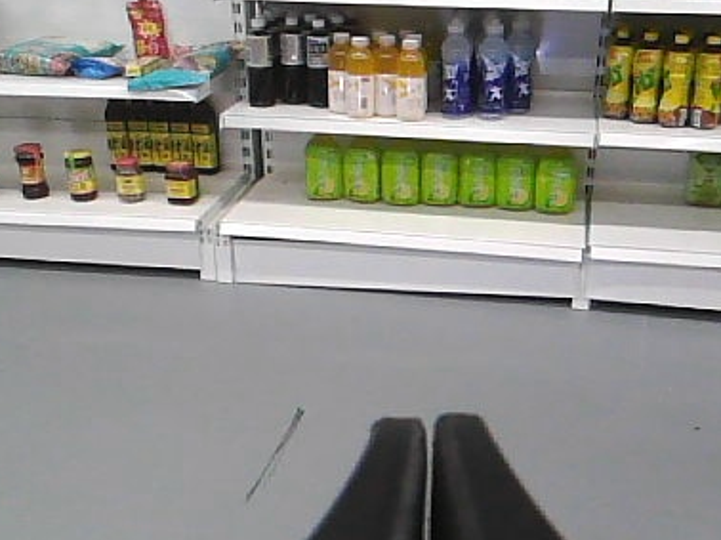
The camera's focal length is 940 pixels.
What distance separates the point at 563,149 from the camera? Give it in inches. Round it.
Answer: 88
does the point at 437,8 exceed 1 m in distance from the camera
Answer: yes
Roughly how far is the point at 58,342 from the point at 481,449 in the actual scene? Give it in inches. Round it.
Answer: 83
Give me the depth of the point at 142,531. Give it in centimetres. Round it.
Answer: 154
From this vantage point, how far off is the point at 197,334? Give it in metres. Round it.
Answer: 2.13
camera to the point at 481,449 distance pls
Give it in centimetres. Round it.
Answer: 10
